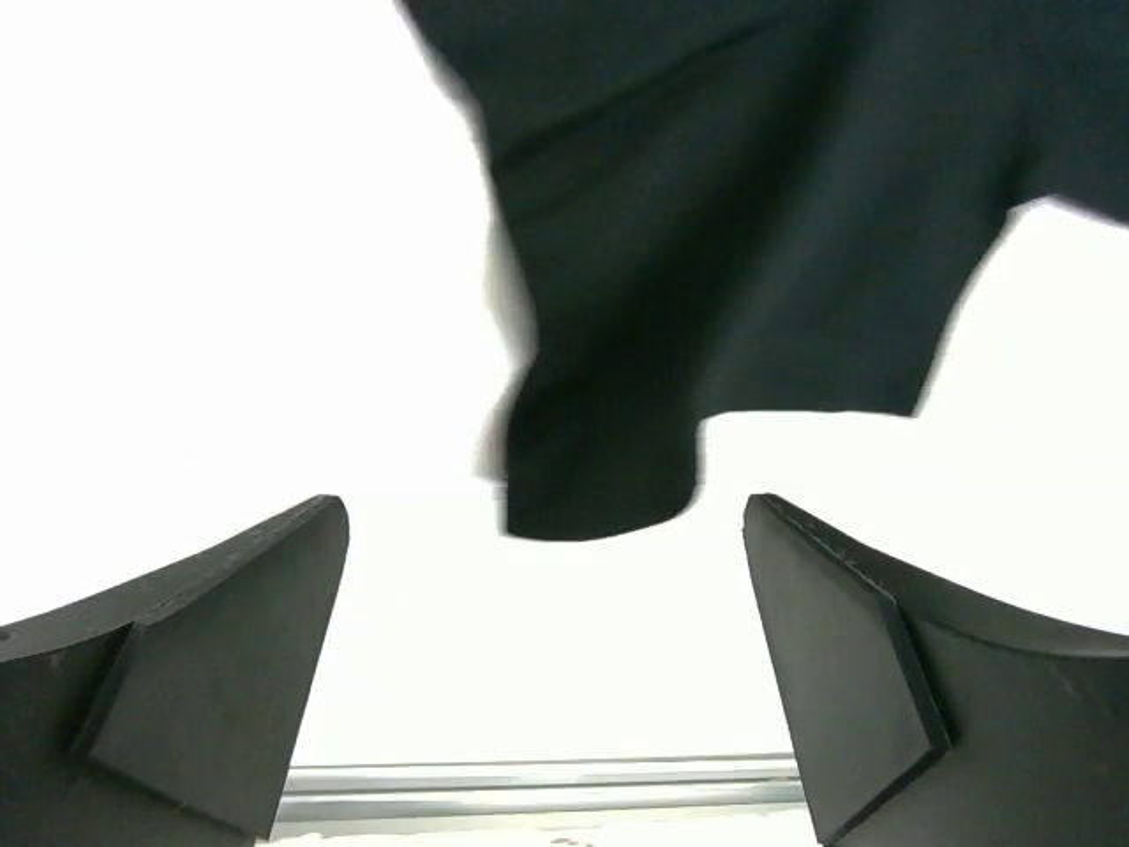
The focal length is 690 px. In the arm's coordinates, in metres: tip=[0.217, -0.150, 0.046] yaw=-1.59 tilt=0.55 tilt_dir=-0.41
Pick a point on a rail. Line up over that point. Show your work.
Rail: at (531, 777)
Where the gripper would land: (508, 427)
Offset right in the image ≈ 0.004 m
Offset up in the image ≈ -0.141 m
Image right, in the arm's axes = (cos(yaw), sin(yaw)) = (cos(-1.59), sin(-1.59)) = (-0.019, -1.000)
Image up, in the arm's axes = (-sin(yaw), cos(yaw)) = (1.000, -0.019)
Move = offset right · image right + offset up · image up = 0.004 · (-0.019, -1.000) + (-0.141) · (1.000, -0.019) = (-0.141, -0.001) m
Target = tip + move = (0.217, -0.150) + (-0.141, -0.001) = (0.076, -0.151) m
Length of the move = √((-0.141)² + (-0.001)²) = 0.141 m
Lined up to begin with (within 0.02 m)? 0.141 ≥ 0.02, so no
